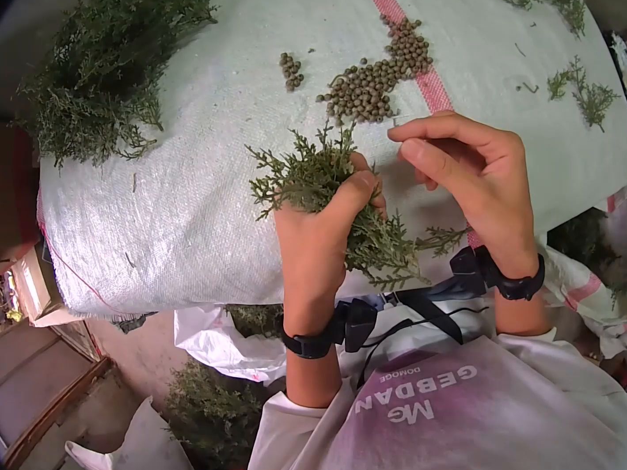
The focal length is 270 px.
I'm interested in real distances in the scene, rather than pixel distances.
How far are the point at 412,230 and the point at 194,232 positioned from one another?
229 millimetres

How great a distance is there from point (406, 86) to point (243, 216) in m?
0.216

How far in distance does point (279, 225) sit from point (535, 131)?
0.320 metres

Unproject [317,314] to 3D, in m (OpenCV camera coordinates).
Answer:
(0.003, 0.071, 0.239)

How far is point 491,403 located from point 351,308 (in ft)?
0.562

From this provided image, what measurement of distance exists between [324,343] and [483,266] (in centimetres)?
17.6

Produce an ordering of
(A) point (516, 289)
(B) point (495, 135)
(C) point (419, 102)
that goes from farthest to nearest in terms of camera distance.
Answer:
(C) point (419, 102)
(A) point (516, 289)
(B) point (495, 135)

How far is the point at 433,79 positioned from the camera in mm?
237

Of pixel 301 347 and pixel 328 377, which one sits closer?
pixel 301 347

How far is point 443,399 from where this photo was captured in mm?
212

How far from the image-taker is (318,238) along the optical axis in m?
0.187

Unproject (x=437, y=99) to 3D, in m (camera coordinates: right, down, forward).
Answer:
(0.125, -0.146, 0.240)

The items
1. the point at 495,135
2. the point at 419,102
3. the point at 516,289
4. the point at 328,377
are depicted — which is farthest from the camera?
the point at 328,377

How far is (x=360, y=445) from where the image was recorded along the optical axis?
7.76 inches

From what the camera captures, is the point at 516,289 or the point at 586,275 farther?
the point at 586,275

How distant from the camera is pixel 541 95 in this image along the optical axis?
22.3 cm

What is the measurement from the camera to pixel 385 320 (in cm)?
35.5

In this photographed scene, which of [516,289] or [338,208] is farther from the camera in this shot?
[516,289]

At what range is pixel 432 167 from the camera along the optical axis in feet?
0.540

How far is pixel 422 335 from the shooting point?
1.158ft

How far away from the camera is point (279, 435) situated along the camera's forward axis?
0.263 meters

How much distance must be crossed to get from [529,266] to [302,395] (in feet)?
0.957

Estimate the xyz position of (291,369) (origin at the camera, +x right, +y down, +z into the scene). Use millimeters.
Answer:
(-29, 155, 289)
